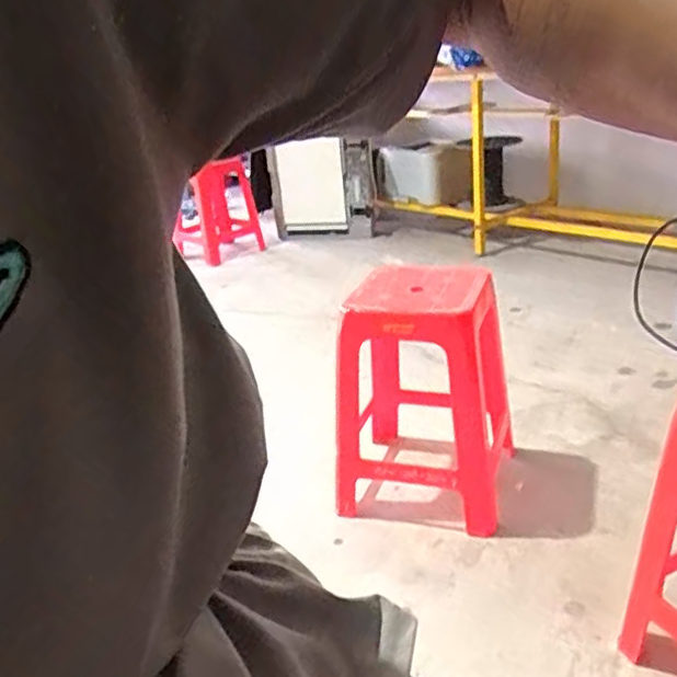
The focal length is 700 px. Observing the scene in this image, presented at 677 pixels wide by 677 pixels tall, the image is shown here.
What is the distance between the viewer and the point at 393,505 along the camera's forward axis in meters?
1.476

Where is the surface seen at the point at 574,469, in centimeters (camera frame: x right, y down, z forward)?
(52.5, 29.1, 155.8)

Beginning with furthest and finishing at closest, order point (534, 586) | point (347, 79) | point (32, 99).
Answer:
point (534, 586), point (347, 79), point (32, 99)

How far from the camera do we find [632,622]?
1065 millimetres

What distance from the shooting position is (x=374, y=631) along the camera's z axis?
14.99 inches

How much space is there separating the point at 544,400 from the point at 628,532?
58.4cm

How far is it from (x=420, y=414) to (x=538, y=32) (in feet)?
4.970

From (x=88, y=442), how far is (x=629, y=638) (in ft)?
3.581

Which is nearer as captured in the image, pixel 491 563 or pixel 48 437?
pixel 48 437

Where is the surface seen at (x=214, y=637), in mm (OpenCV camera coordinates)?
(-56, 133, 313)

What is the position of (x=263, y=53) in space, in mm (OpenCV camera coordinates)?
(-26, -99, 243)

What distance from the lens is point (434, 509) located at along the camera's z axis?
1.436 meters

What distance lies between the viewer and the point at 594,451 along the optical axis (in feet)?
5.448

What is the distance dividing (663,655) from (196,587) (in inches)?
40.97

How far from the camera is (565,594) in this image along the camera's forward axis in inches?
47.90

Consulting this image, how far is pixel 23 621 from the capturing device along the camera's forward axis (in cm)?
21.4

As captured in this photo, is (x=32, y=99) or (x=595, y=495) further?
(x=595, y=495)

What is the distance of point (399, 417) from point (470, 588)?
0.550 meters

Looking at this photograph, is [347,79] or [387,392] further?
[387,392]

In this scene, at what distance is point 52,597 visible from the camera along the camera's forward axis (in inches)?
8.64

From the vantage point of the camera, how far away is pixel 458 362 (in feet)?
4.162

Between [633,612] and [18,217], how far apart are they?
1095 millimetres

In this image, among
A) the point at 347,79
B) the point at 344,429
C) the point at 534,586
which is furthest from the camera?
the point at 344,429
